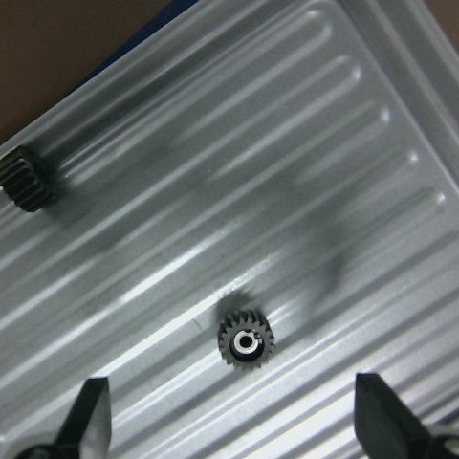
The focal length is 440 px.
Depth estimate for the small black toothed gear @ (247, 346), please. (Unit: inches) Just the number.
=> 6.9
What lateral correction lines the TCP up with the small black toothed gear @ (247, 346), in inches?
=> right: 0.3
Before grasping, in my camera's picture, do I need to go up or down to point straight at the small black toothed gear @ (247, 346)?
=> up
